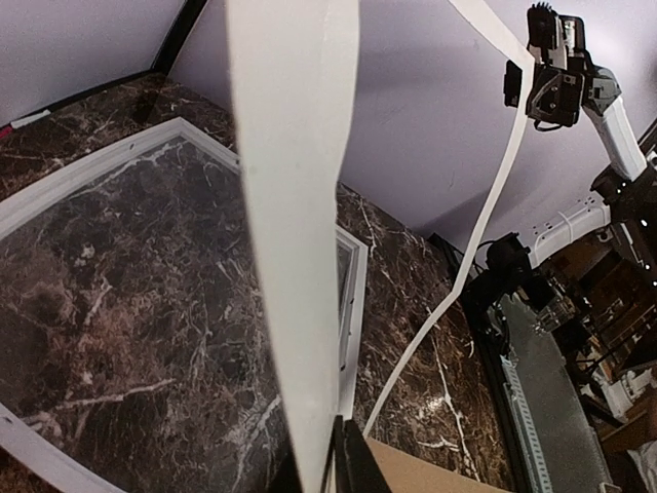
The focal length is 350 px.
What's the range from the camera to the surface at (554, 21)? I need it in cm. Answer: I'd say 26.6 centimetres.
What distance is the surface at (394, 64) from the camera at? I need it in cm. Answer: Looks like 61.4 centimetres.
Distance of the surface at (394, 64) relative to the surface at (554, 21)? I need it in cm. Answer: Straight line: 38.1 centimetres.
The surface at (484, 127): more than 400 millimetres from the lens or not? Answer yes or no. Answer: Yes
